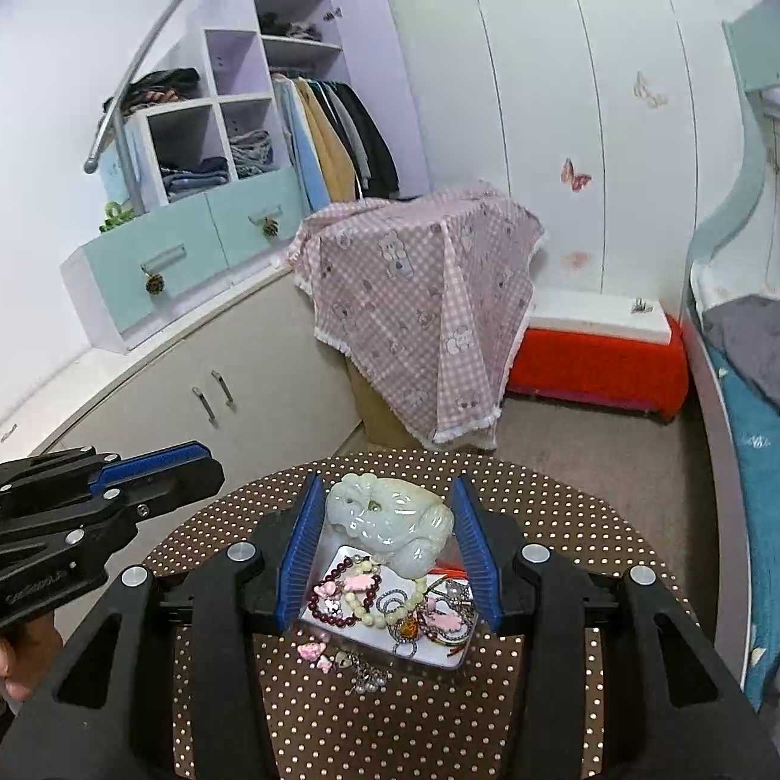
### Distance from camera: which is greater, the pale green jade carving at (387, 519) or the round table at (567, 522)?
round table

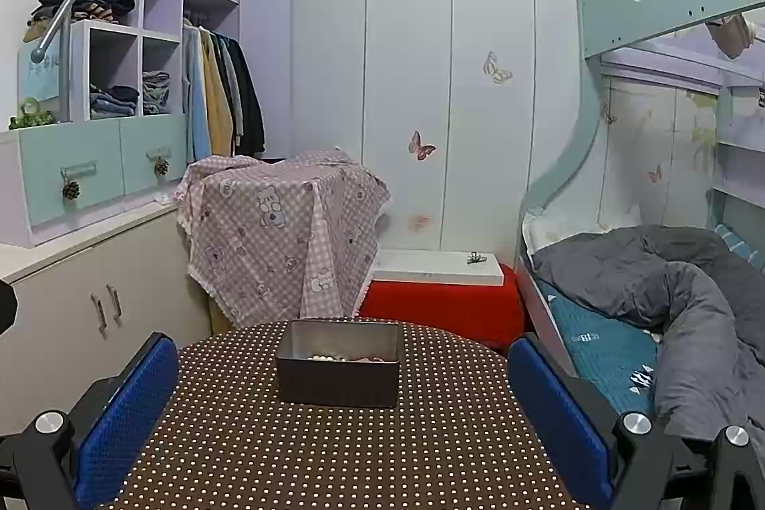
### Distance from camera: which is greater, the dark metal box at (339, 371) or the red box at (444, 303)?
red box

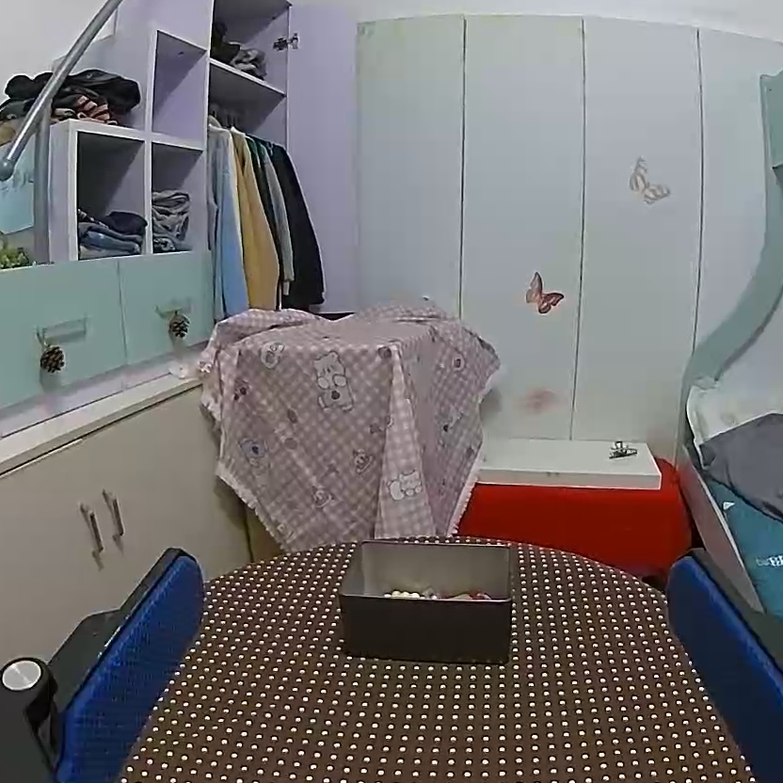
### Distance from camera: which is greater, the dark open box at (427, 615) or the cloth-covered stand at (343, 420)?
cloth-covered stand

